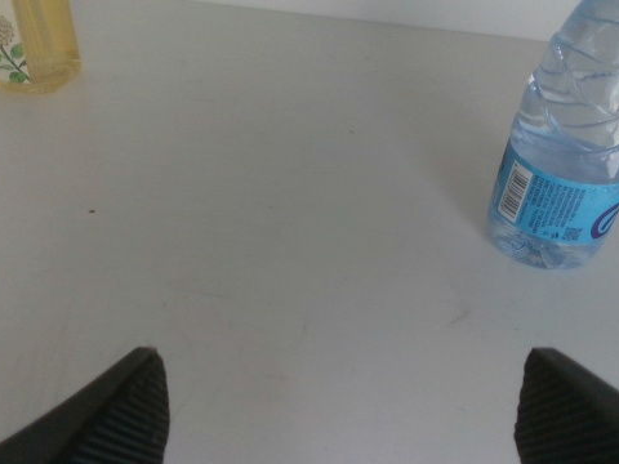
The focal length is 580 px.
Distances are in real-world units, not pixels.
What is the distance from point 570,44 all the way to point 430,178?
13.4cm

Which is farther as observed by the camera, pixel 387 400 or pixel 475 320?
pixel 475 320

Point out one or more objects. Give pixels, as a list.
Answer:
- water bottle (577, 134)

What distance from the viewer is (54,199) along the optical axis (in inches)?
13.24

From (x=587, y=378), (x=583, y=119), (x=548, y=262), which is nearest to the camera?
(x=587, y=378)

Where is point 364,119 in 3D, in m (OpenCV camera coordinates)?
(0.041, -0.084, 0.435)

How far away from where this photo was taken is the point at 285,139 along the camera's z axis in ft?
1.327

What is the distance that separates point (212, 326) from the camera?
0.272 metres

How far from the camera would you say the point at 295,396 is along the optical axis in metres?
0.246

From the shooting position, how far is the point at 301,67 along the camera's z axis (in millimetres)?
497

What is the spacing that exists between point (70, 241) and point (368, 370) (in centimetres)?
17.0

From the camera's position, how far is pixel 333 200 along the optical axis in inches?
13.95

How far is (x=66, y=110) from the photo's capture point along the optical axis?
416 mm

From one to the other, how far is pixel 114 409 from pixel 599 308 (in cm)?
27.4

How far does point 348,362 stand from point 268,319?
4.4cm

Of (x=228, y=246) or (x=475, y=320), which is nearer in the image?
(x=475, y=320)

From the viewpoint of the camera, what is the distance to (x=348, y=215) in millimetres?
343

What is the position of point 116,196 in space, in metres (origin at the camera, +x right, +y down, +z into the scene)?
(-0.112, -0.021, 0.342)
